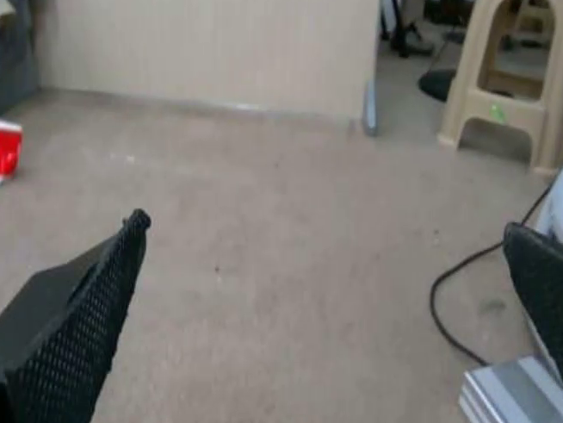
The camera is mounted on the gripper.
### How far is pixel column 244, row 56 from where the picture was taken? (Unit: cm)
~146.1 cm

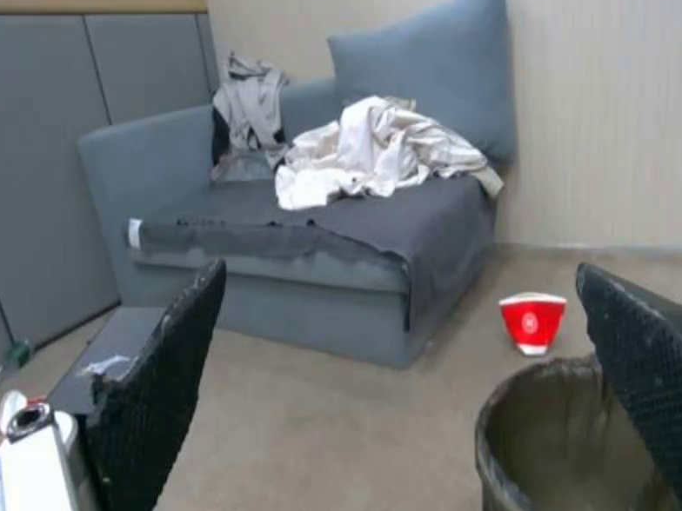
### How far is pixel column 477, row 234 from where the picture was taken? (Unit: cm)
~124.4 cm

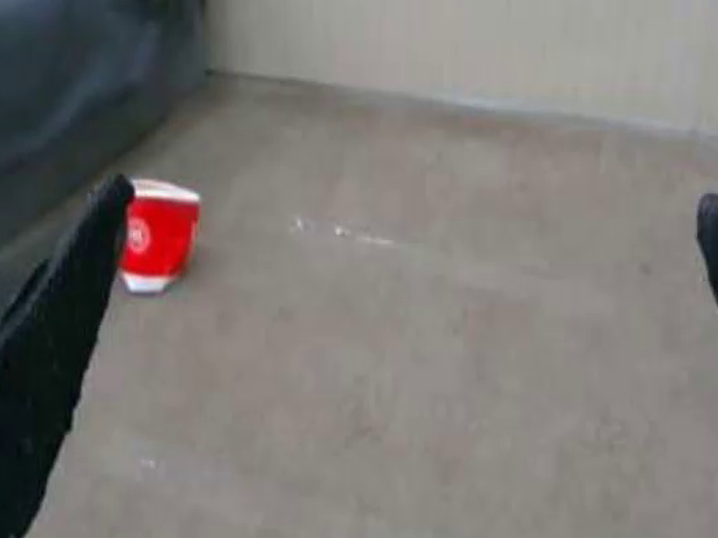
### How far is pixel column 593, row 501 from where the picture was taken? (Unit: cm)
~65.9 cm

